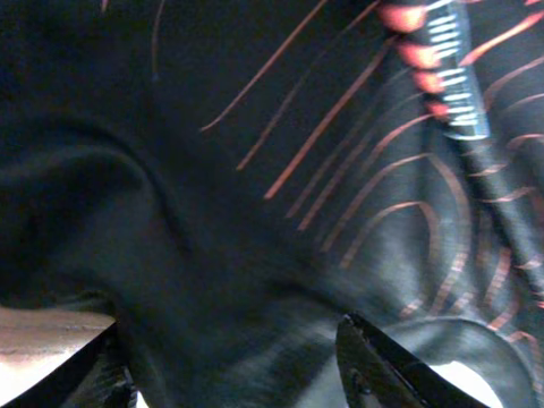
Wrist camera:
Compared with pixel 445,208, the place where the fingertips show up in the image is lower.
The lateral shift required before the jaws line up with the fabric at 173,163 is 1.6cm left.
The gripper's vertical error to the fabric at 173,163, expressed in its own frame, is 4.1cm up.
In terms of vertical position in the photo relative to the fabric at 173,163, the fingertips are further down.
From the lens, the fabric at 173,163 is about 9.3cm away.
